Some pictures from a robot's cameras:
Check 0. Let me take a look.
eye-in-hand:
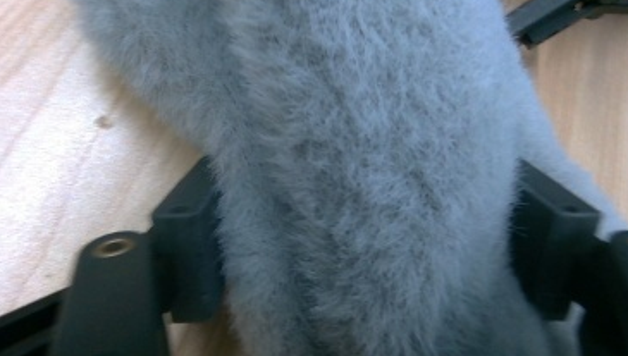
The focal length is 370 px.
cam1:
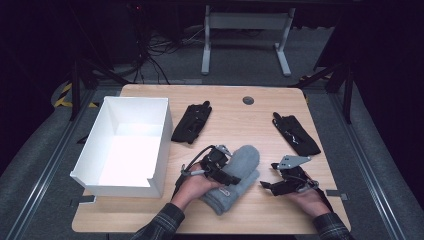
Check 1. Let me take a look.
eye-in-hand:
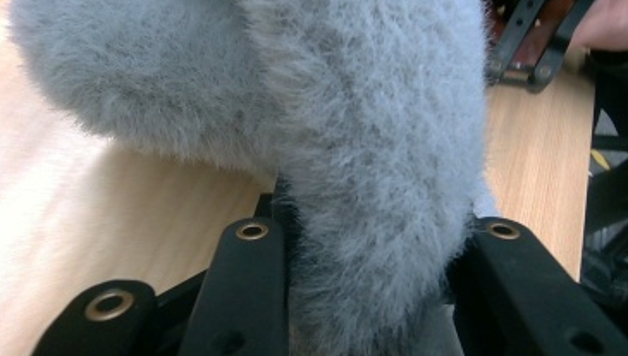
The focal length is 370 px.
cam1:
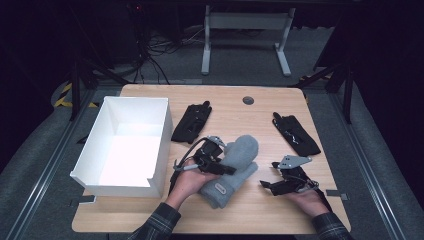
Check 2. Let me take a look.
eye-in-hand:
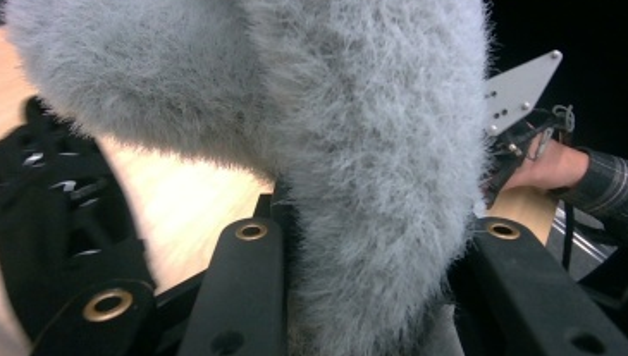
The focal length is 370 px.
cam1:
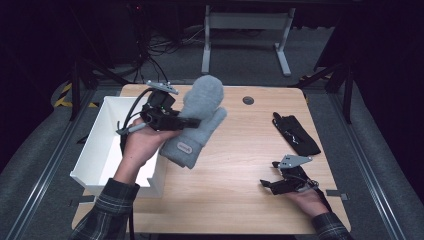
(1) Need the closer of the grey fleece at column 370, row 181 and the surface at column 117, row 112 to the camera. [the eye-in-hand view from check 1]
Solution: The grey fleece at column 370, row 181
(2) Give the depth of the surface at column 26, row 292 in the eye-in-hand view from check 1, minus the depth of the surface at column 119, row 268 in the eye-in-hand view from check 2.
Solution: -16.1 cm
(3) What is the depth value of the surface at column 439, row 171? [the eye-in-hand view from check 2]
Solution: ~6.9 cm
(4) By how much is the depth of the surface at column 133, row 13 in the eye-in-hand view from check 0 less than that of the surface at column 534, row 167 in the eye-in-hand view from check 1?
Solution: 14.9 cm
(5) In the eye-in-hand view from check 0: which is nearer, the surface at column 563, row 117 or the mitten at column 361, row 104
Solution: The mitten at column 361, row 104
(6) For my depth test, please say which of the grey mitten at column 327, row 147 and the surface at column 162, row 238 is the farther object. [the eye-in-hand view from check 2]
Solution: The surface at column 162, row 238
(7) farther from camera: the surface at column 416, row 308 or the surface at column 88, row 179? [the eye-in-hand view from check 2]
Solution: The surface at column 88, row 179
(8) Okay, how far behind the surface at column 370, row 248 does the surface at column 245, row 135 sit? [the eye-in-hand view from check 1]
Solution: ~2.2 cm
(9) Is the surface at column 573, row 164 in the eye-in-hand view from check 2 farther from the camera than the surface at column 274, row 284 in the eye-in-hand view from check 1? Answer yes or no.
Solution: Yes
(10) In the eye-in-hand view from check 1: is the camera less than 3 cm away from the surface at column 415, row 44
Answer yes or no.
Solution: No
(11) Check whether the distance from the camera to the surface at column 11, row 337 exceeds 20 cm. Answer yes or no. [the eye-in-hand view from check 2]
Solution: Yes
